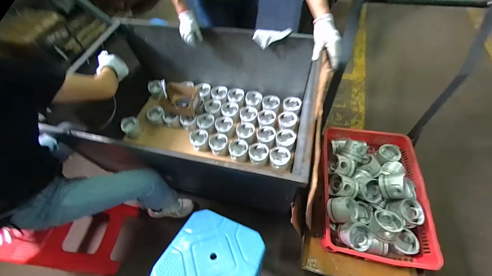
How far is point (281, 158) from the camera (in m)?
1.083
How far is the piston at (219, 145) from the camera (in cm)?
119.7
